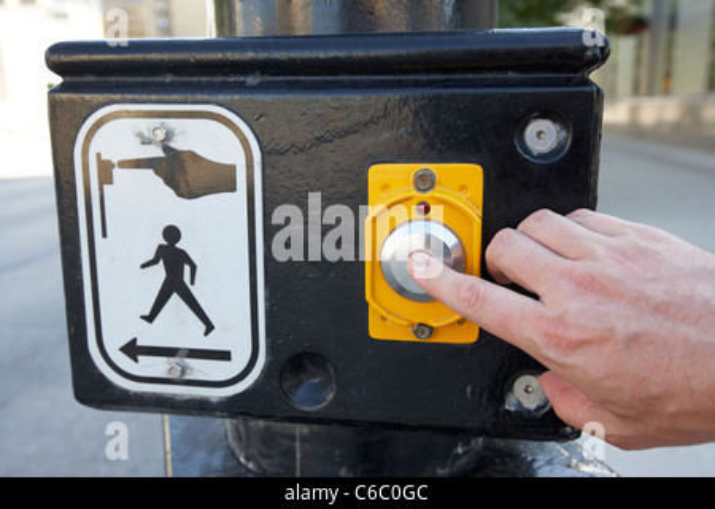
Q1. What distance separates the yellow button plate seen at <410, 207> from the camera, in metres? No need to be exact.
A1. Approximately 0.62 metres.

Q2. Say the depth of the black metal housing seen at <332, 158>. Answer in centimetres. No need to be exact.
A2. It's about 63 centimetres away.

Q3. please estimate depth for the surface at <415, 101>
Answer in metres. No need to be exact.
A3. That's 0.61 metres.

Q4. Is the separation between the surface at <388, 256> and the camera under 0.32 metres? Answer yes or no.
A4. no

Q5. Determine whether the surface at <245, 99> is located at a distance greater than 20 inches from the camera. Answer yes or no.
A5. yes

